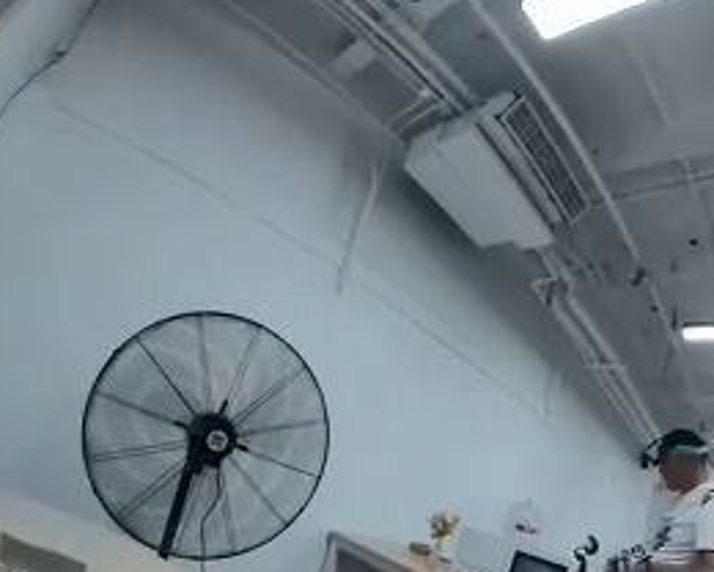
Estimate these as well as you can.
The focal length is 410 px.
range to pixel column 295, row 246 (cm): 227.2
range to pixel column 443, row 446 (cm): 274.1
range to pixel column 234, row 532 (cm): 114.6
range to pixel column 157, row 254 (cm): 180.6
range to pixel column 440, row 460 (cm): 270.8
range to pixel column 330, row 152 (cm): 253.3
